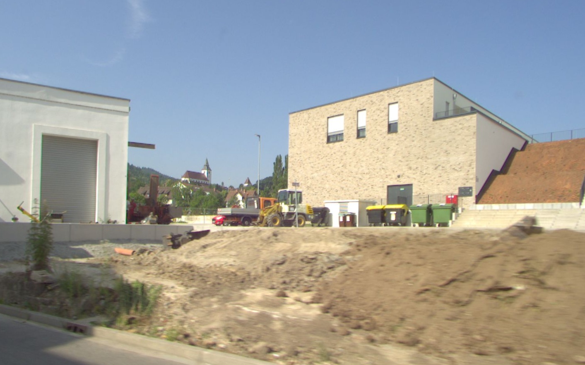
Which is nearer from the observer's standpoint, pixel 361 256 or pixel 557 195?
pixel 361 256

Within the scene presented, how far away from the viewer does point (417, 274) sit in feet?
20.0

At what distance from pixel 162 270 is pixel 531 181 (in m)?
29.8

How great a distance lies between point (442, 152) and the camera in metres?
32.0

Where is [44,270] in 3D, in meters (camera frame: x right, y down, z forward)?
(-4.45, 1.51, 6.87)

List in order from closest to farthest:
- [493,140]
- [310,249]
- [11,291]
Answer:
[11,291] → [310,249] → [493,140]

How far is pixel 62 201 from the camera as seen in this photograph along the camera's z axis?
1790 cm

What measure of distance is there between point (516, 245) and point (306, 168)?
3533 cm

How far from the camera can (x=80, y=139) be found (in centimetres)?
1855

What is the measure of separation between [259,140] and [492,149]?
19159 mm

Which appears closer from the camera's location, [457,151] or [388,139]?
[457,151]

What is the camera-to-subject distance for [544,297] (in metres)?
4.86

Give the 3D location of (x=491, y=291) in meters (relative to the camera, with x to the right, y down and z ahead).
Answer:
(2.45, 1.30, 5.17)

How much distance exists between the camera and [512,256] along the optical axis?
5.37 meters

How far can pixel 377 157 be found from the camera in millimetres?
35742

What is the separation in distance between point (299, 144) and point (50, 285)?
1411 inches

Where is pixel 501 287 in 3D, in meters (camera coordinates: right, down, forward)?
(2.53, 1.24, 5.10)

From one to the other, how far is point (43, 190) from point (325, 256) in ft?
50.1

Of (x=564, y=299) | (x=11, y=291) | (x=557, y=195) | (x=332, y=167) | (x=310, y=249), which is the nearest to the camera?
(x=564, y=299)

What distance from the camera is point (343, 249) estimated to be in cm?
862

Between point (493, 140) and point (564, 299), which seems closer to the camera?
point (564, 299)

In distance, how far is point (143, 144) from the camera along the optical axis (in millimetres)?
22848

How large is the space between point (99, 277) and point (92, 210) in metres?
12.6
